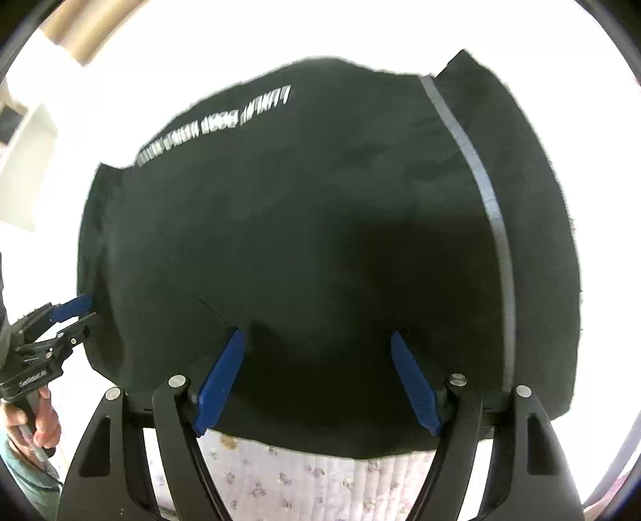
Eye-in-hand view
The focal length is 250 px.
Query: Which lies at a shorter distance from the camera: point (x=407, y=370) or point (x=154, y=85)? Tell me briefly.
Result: It's point (x=407, y=370).
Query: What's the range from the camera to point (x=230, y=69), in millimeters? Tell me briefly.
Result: I'd say 294mm.
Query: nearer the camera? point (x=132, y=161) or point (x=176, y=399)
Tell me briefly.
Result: Closer: point (x=176, y=399)
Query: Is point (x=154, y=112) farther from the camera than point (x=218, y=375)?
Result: yes
